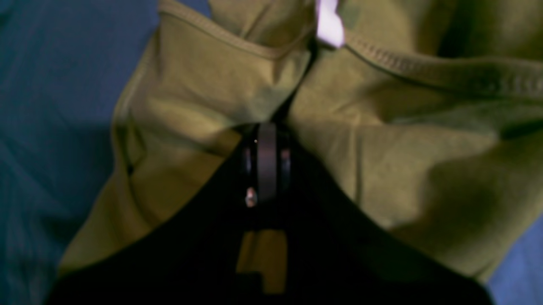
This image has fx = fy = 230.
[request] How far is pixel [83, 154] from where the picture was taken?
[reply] 17 cm.
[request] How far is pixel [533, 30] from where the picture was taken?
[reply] 10 cm.
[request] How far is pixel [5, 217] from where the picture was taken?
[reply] 18 cm.
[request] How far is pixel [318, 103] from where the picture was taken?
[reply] 12 cm.
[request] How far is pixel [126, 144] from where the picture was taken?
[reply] 14 cm.
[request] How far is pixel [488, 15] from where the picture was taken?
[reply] 10 cm.
